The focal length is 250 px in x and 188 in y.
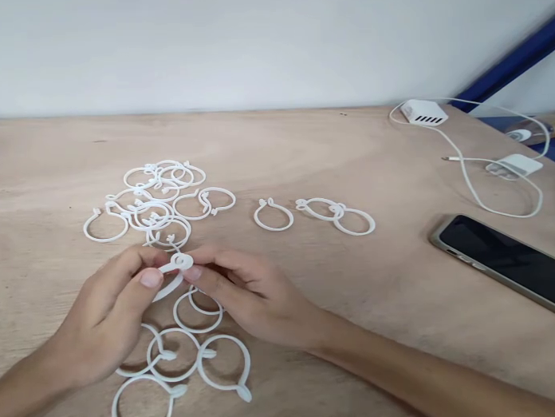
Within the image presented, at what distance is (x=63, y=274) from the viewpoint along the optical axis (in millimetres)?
190

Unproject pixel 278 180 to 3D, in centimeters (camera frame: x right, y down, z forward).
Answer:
(-0.1, -5.1, 36.2)

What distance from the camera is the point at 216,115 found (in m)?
0.434

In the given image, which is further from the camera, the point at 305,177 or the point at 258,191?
the point at 305,177

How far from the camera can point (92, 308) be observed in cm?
13.7

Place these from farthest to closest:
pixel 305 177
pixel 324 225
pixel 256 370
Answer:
pixel 305 177 > pixel 324 225 > pixel 256 370

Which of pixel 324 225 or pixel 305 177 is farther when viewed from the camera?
pixel 305 177

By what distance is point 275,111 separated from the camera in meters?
0.493

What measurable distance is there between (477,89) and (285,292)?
0.717m

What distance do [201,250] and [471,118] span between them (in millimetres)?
675

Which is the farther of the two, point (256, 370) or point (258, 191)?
point (258, 191)

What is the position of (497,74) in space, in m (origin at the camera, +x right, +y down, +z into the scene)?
(0.396, -0.343, 0.629)

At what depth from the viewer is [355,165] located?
0.435 m

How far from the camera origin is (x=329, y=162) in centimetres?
42.2

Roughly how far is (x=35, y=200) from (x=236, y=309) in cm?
28.1

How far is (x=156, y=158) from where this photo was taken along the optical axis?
32.3 centimetres

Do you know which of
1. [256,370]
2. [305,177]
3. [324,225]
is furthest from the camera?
[305,177]

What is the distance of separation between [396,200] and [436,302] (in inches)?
6.49

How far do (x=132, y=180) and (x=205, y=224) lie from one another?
0.417ft

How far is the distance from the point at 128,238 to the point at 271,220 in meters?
0.168

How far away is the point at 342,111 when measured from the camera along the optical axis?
550 millimetres

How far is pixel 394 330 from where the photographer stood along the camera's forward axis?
275mm

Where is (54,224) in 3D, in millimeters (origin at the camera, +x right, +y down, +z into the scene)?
(-244, 26, 215)
